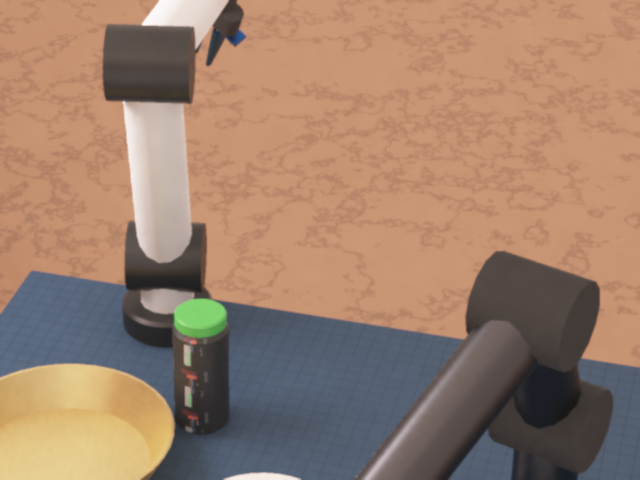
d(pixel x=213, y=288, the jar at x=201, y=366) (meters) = 1.60
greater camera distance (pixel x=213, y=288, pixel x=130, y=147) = pixel x=213, y=288
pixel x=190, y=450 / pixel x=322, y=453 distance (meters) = 0.14
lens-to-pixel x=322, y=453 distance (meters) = 2.09
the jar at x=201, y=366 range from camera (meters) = 2.06
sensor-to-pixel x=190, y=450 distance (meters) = 2.09
